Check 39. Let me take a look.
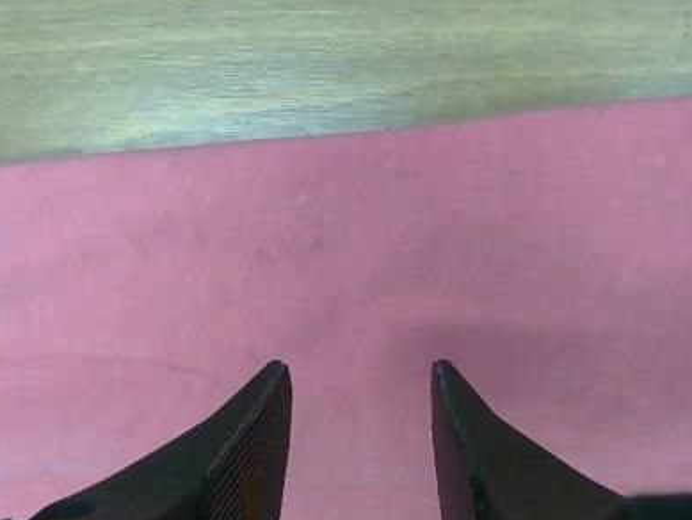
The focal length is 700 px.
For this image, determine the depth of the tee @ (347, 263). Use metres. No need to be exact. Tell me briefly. Roughly 0.20 metres from the viewpoint.
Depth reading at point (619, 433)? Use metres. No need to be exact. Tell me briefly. About 0.18 metres.
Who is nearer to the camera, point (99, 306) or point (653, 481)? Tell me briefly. That's point (653, 481).
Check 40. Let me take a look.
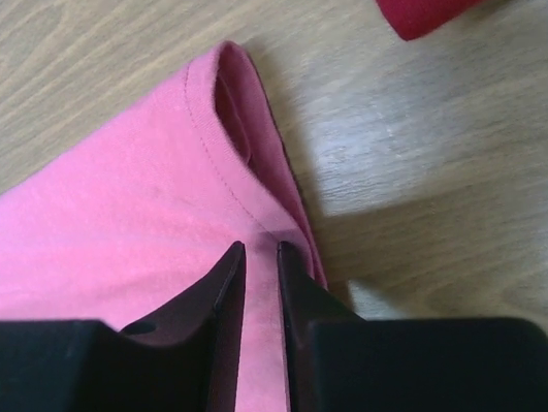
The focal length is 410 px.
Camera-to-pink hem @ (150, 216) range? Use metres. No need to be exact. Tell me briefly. It's 0.19 metres away.
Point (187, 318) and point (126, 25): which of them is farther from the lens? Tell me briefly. Point (126, 25), I'd say.
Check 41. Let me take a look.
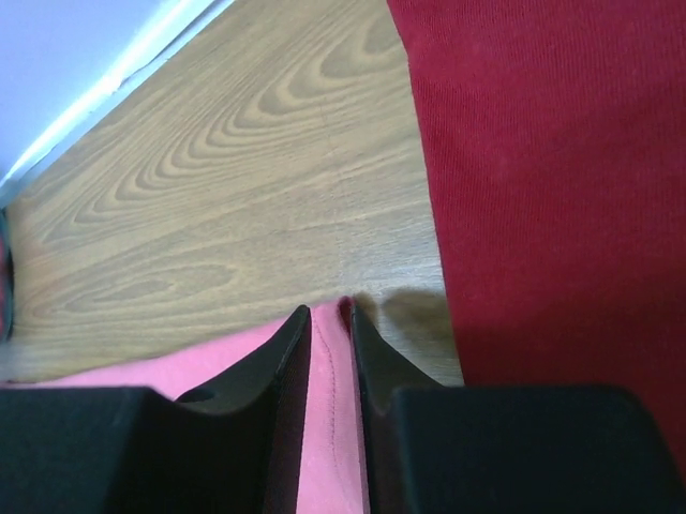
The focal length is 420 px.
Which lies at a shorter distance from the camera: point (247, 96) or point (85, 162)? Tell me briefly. The closer one is point (247, 96).
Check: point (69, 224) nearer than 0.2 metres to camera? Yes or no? No
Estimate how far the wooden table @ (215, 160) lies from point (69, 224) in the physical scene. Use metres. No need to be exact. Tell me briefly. approx 0.24 metres
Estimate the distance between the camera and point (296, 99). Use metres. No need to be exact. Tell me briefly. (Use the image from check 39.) 0.20 metres or so.
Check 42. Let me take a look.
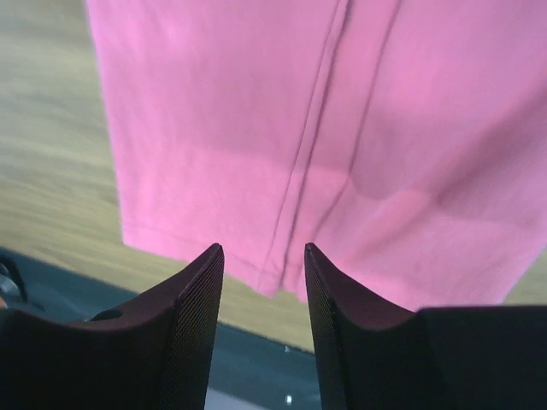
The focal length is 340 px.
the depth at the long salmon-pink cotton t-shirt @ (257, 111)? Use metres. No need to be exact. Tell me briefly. Maybe 0.18 metres.
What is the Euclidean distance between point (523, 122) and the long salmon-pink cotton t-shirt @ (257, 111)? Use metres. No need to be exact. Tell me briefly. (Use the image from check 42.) Around 0.12 metres, point to point.
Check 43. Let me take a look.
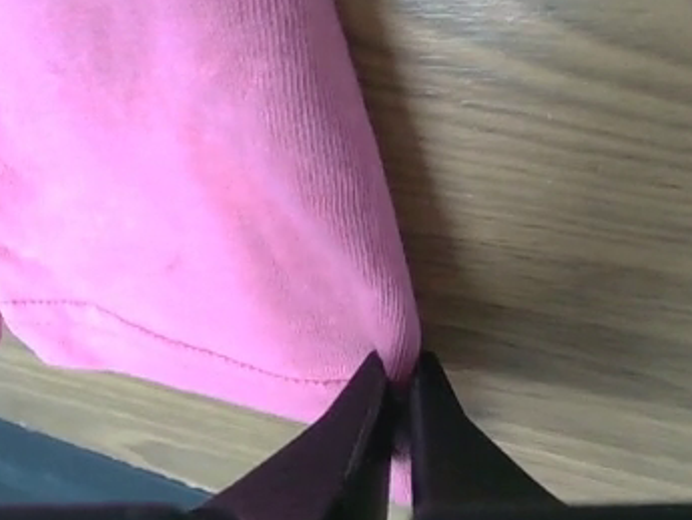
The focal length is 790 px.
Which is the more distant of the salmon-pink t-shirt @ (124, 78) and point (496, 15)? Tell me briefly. Farther: the salmon-pink t-shirt @ (124, 78)
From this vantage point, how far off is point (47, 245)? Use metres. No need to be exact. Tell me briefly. Close to 0.18 metres.
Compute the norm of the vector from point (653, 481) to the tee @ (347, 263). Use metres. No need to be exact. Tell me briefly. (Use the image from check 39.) Roughly 0.10 metres in a straight line.
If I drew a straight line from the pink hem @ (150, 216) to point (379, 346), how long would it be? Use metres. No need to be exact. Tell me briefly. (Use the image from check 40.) 0.17 metres
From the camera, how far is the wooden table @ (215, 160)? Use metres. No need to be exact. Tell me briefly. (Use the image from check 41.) The depth is 0.23 metres.
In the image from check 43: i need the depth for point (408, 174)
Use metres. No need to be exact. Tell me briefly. I'd say 0.12 metres.
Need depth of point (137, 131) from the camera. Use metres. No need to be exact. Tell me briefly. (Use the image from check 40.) That's 0.18 metres.
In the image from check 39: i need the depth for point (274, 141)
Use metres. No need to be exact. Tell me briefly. The camera is 0.20 metres from point (274, 141).
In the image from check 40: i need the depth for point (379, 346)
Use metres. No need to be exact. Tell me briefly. Roughly 0.03 metres from the viewpoint.
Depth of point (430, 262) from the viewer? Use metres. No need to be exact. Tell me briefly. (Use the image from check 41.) Around 0.15 metres.
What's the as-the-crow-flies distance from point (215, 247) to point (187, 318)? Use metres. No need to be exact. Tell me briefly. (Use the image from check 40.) Straight line: 0.09 metres.
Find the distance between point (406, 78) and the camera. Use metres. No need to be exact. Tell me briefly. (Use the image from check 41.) 0.15 metres from the camera.
